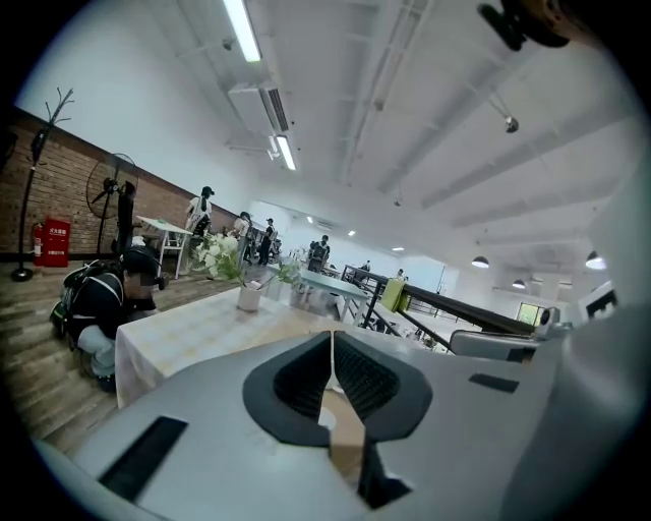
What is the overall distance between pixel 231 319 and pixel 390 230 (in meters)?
4.83

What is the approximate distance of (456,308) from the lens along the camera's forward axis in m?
0.64

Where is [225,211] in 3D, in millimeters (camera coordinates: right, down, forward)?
(-2808, -1307, 3664)

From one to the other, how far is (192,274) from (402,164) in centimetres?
481.1

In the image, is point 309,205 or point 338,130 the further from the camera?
point 309,205

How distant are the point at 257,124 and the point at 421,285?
20.958ft

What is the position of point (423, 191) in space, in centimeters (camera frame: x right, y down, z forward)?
(267.4, -186.1, 366.2)

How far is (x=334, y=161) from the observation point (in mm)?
3526

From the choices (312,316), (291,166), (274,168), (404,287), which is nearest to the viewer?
(312,316)

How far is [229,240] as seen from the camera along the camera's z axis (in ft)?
1.66

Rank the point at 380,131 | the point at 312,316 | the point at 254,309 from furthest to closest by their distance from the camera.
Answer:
the point at 380,131 > the point at 312,316 > the point at 254,309

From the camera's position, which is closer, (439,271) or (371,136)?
(371,136)

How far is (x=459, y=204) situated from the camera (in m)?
3.35

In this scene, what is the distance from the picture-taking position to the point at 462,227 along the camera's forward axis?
432.6cm

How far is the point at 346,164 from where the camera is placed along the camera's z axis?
10.892 feet

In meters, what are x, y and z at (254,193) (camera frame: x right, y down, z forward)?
(-2.379, -2.124, 4.530)

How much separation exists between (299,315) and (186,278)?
8.320 ft

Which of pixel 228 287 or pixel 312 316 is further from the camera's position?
pixel 228 287

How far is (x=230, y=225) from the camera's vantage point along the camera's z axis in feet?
13.57

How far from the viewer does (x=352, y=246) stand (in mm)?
5326

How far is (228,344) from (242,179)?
186.17 inches

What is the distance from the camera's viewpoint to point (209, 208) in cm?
228.1

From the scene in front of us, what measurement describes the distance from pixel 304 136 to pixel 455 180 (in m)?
3.57
